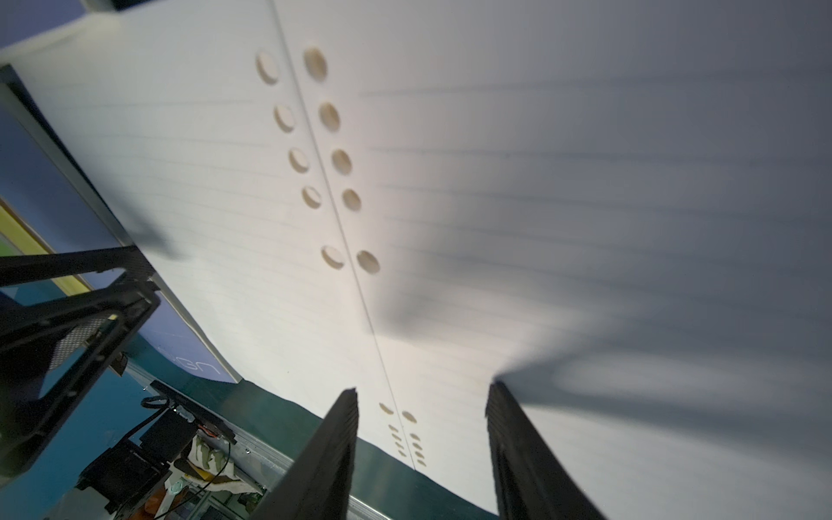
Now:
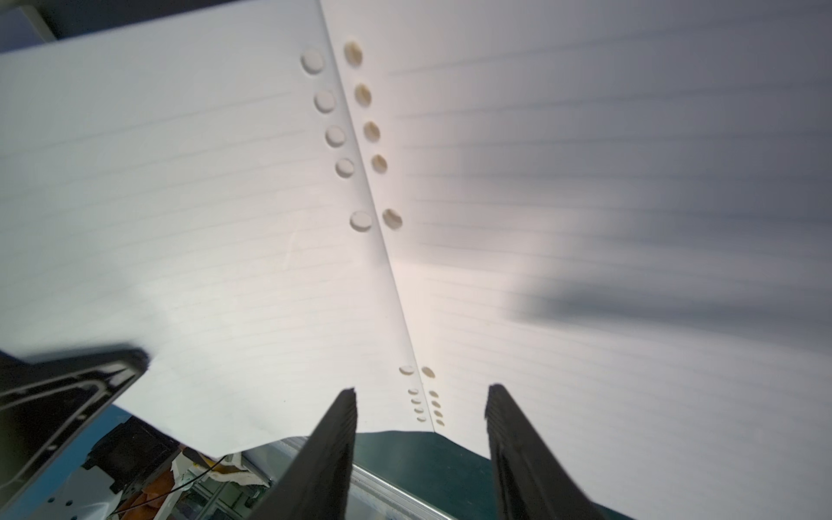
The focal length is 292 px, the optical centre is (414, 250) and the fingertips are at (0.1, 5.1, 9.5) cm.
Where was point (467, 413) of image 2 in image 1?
[447, 459]
